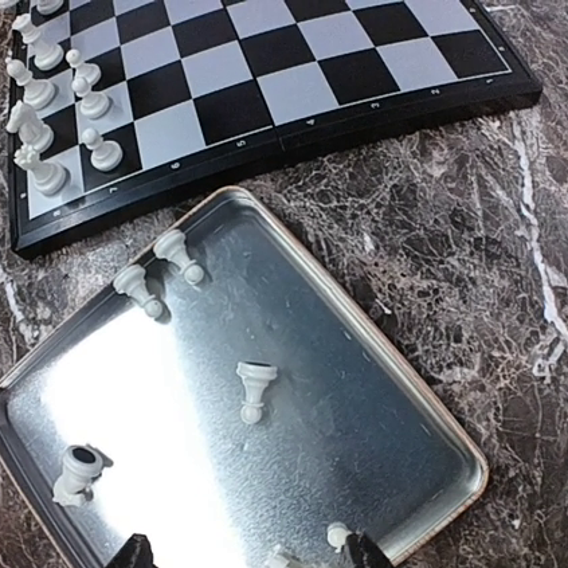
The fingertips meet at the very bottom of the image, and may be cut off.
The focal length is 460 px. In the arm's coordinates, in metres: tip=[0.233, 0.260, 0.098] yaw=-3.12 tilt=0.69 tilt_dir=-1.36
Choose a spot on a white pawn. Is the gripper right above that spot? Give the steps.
White pawn: at (105, 151)
Where the gripper would land: (282, 498)
Offset right in the image ≈ -0.078 m
Offset up in the image ≈ 0.155 m
Image right, in the arm's axes = (cos(yaw), sin(yaw)) = (cos(-3.12), sin(-3.12)) = (-1.000, -0.022)
Image up, in the arm's axes = (-sin(yaw), cos(yaw)) = (0.022, -1.000)
Move = offset right × image right + offset up × image up = -0.078 × (-1.000, -0.022) + 0.155 × (0.022, -1.000) = (0.081, -0.153) m
Goal = tip + move = (0.233, 0.260) + (0.081, -0.153) = (0.314, 0.107) m
Length of the move = √(0.081² + (-0.153)²) = 0.173 m
Lined up (within 0.02 m)? 0.173 ≥ 0.02, so no
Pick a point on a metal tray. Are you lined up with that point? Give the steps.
Metal tray: at (356, 446)
Where the gripper would land: (282, 498)
Offset right in the image ≈ 0.029 m
Offset up in the image ≈ 0.020 m
Image right, in the arm's axes = (cos(yaw), sin(yaw)) = (cos(-3.12), sin(-3.12)) = (-1.000, -0.022)
Image up, in the arm's axes = (-sin(yaw), cos(yaw)) = (0.022, -1.000)
Move = offset right × image right + offset up × image up = 0.029 × (-1.000, -0.022) + 0.020 × (0.022, -1.000) = (-0.029, -0.021) m
Goal = tip + move = (0.233, 0.260) + (-0.029, -0.021) = (0.204, 0.239) m
Length of the move = √((-0.029)² + (-0.021)²) = 0.036 m
Lined up (within 0.02 m)? 0.036 ≥ 0.02, so no
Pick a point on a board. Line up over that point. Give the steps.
Board: at (227, 90)
Where the gripper would land: (282, 498)
Offset right in the image ≈ -0.021 m
Offset up in the image ≈ 0.186 m
Image right, in the arm's axes = (cos(yaw), sin(yaw)) = (cos(-3.12), sin(-3.12)) = (-1.000, -0.022)
Image up, in the arm's axes = (-sin(yaw), cos(yaw)) = (0.022, -1.000)
Move = offset right × image right + offset up × image up = -0.021 × (-1.000, -0.022) + 0.186 × (0.022, -1.000) = (0.025, -0.186) m
Goal = tip + move = (0.233, 0.260) + (0.025, -0.186) = (0.258, 0.074) m
Length of the move = √(0.025² + (-0.186)²) = 0.188 m
Lined up to begin with (within 0.02 m)? 0.188 ≥ 0.02, so no
